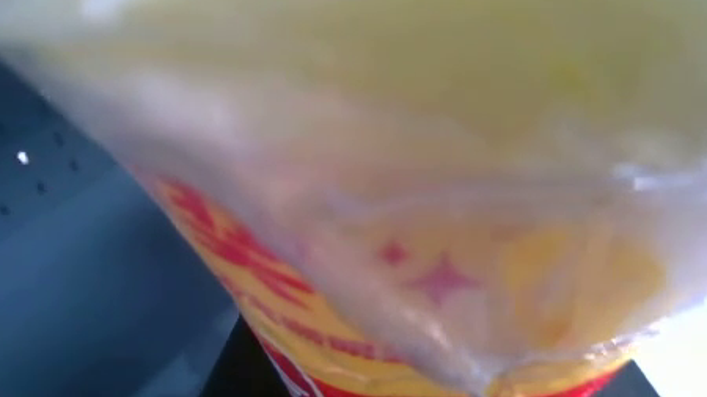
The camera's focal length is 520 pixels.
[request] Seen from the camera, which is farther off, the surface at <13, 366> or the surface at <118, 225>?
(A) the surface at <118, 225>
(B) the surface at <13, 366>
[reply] (A) the surface at <118, 225>
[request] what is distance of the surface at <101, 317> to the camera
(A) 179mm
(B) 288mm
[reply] (B) 288mm
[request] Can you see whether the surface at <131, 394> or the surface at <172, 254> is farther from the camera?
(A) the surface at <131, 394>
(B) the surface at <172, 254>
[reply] (B) the surface at <172, 254>
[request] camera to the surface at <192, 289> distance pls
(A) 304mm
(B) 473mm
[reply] (A) 304mm
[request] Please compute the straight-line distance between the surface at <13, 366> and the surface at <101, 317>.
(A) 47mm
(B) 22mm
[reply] (A) 47mm
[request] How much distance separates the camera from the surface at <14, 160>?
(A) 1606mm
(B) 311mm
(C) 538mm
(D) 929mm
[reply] (B) 311mm
